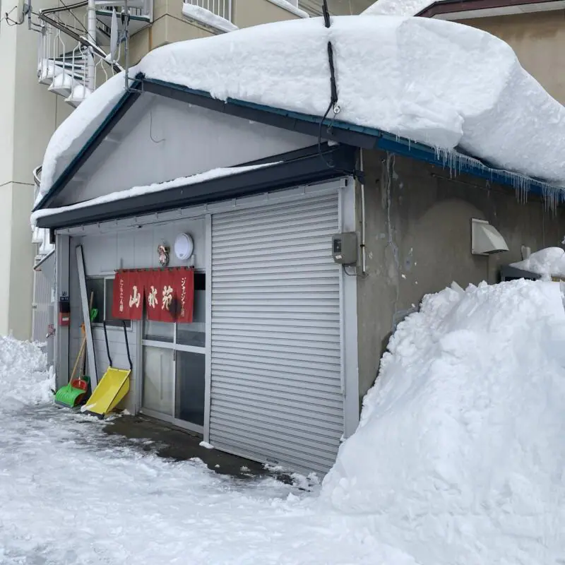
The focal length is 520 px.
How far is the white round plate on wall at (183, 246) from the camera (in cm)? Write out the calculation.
Endpoints: (183, 232), (183, 261)
True size ~ 40.5 cm
Apparent size = 261 - 232 = 29 px
Distance from the camera = focal length * true size / apparent size = 520 * 40.5 / 29 = 726.2 cm
